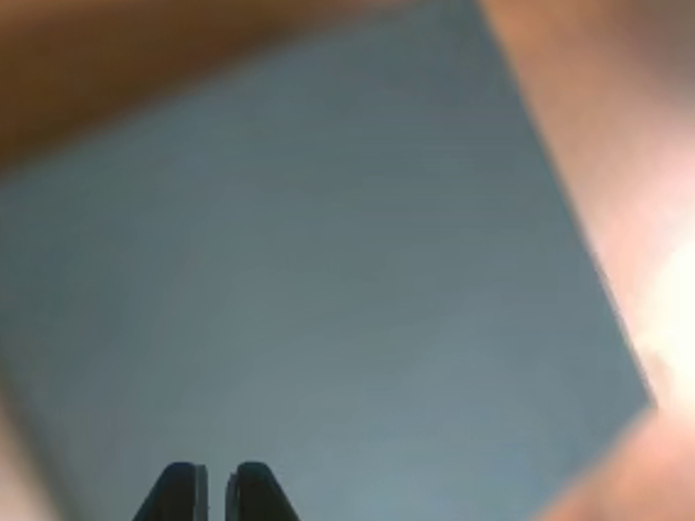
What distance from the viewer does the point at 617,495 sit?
439mm

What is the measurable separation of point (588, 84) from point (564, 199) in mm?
161

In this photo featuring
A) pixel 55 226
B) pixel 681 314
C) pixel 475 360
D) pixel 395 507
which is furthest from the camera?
pixel 681 314

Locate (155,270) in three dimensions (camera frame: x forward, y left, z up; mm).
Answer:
(219, 54, -3)

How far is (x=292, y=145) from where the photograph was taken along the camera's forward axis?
0.244 meters

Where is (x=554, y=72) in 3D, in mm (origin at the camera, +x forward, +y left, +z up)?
(426, -104, 97)

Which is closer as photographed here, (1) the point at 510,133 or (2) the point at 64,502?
(2) the point at 64,502

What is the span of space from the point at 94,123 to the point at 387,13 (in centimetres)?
11.8

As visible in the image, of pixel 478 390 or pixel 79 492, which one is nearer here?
pixel 79 492

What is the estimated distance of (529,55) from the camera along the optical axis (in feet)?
1.372

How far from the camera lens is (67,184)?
0.206 meters

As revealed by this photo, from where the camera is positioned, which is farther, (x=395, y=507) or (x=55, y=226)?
(x=395, y=507)

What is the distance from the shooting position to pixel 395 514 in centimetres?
25.8

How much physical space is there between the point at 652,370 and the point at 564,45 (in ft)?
0.586

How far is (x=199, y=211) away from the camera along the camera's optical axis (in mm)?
226

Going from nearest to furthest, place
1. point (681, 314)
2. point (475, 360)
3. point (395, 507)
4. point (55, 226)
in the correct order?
point (55, 226)
point (395, 507)
point (475, 360)
point (681, 314)

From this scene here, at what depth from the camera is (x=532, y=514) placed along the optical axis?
286 mm

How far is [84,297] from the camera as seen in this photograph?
208mm

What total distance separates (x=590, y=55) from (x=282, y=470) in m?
0.304

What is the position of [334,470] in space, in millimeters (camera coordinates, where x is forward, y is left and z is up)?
(247, 5, -64)

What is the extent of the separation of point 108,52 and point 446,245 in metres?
0.149

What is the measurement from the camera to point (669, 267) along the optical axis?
0.467 metres
